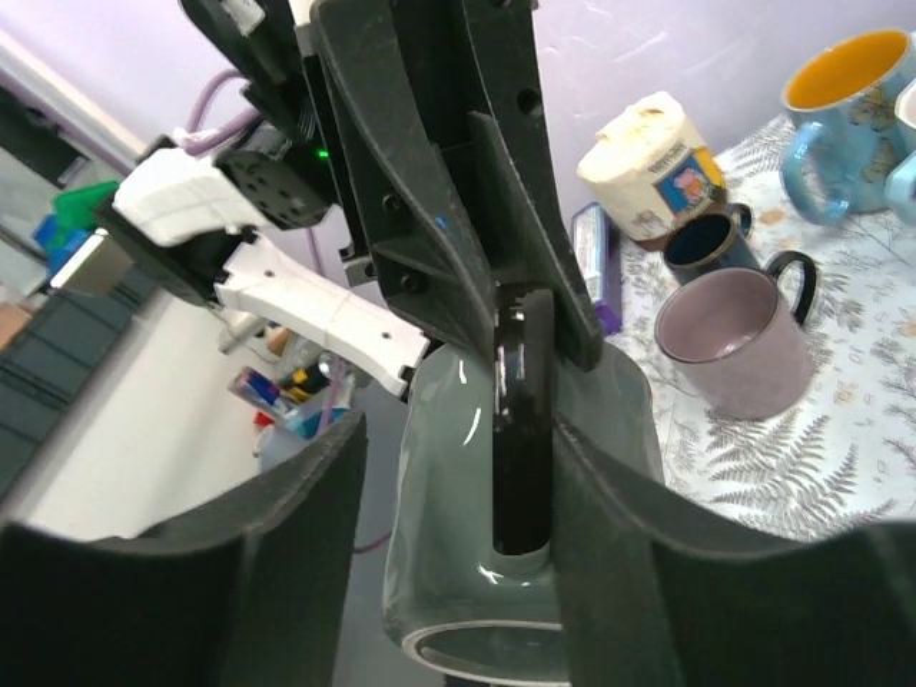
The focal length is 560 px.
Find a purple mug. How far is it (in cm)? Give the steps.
Location: (726, 328)
Endpoints: (736, 268), (736, 418)
Apparent size = 418 − 268 = 150 px
Physical size ≈ 11.3 cm
Distance from the camera = focal length × physical size / apparent size = 560 × 11.3 / 150 = 42.2 cm
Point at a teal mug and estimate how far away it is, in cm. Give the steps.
Location: (856, 168)
Endpoints: (846, 214), (850, 39)
Apparent size = √((850 − 846)² + (214 − 39)²) = 175 px
Physical size ≈ 13.5 cm
Distance from the camera = focal length × physical size / apparent size = 560 × 13.5 / 175 = 43.2 cm
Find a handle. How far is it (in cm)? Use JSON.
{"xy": [787, 258], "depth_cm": 40.6}
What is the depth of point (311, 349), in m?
1.057
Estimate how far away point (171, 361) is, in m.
2.598
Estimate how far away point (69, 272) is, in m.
0.890
